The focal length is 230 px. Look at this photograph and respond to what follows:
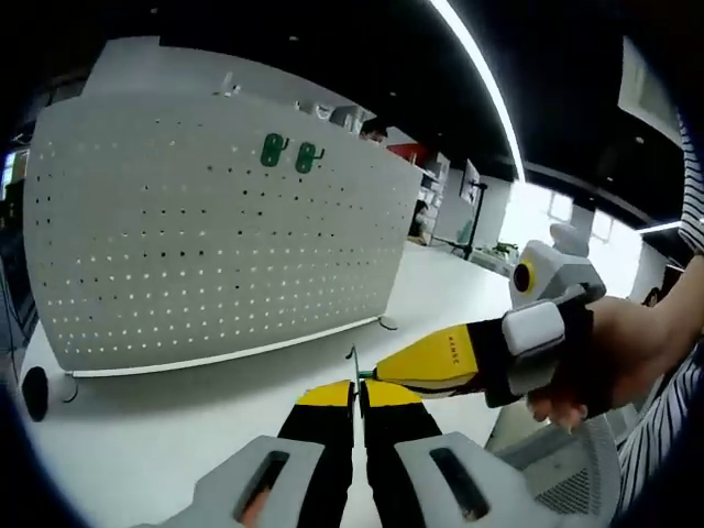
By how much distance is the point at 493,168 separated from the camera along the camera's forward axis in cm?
443.1

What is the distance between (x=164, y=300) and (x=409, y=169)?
19.42 inches

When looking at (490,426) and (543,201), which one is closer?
(490,426)

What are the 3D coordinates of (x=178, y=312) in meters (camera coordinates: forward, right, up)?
(0.243, -0.233, -0.056)

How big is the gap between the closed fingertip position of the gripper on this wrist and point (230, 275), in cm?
23.3

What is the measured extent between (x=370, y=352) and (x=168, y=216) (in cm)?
40.8

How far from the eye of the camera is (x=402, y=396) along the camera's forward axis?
3.27 inches

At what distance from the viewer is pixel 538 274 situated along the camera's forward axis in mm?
130

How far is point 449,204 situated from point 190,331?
5.353 m

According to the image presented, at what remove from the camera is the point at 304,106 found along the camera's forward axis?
2120 mm

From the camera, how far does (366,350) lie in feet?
1.449

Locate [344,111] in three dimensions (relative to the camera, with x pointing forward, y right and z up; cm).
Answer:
(246.5, -11.4, 202.6)

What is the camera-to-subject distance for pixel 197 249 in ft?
0.784

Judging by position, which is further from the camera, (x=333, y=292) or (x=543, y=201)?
(x=543, y=201)

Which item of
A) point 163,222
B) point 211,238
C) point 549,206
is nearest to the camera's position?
point 163,222

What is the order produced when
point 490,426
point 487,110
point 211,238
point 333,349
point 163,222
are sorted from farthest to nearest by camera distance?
point 487,110 → point 333,349 → point 490,426 → point 211,238 → point 163,222

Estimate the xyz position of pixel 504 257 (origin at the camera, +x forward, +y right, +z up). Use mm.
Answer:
(3010, 2287, 199)

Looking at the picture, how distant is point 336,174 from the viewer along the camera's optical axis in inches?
13.21

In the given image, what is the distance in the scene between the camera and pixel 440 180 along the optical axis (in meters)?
4.400

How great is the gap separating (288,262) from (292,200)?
0.303 ft

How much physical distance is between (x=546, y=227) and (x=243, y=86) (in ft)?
19.482

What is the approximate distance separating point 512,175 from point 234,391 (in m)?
6.232

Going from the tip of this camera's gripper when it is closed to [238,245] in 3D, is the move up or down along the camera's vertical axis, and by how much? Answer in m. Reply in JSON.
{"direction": "up", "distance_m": 0.083}

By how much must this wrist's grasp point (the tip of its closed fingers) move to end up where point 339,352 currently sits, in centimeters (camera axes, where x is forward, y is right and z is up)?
(29.5, -2.5, -10.3)

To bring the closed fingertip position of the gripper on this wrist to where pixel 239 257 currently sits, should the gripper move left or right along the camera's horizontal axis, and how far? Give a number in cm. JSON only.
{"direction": "left", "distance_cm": 15.0}

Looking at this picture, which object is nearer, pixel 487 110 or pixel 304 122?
pixel 304 122

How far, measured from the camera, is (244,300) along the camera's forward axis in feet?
1.023
